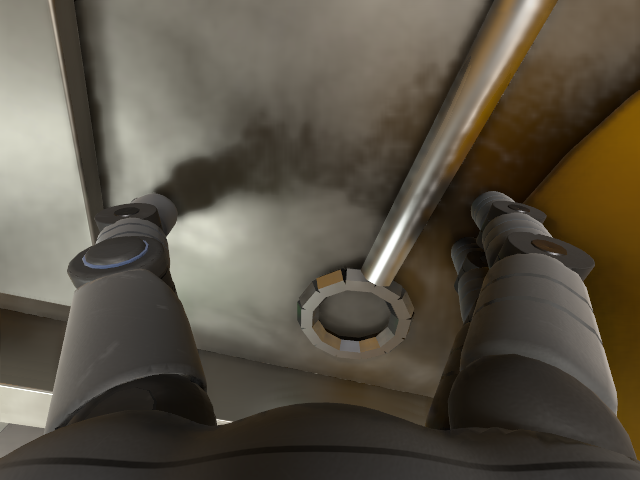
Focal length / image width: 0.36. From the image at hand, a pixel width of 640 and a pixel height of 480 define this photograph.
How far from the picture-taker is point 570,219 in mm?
108

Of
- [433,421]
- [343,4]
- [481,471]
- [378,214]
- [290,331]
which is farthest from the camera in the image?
[290,331]

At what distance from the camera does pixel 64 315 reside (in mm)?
199

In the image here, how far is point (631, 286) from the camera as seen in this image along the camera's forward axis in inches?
3.33

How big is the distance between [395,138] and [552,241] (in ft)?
0.267

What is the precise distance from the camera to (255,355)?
0.224 meters

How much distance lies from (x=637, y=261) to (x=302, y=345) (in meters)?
0.199

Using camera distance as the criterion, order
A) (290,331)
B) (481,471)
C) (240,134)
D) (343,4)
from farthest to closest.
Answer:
(290,331), (240,134), (343,4), (481,471)

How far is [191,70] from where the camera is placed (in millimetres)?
117

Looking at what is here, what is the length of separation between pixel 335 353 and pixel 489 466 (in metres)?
0.175

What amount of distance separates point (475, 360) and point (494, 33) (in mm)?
118

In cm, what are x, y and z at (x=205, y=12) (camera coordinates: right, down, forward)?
(-4.9, -9.7, 10.7)

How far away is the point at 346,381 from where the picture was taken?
24.0 cm

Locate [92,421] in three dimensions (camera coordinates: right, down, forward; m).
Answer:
(-0.033, 0.026, 0.036)

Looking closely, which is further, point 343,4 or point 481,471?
point 343,4

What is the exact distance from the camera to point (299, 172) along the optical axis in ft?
0.463

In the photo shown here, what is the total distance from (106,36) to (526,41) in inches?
6.89

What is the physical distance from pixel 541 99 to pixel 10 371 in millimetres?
354

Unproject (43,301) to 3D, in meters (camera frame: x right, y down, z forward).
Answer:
(-0.212, 0.047, 0.192)

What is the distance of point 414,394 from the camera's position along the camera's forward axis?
25.2cm

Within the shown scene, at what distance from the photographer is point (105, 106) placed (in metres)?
0.125

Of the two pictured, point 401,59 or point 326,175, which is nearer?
point 401,59

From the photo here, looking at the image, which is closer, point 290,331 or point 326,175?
point 326,175
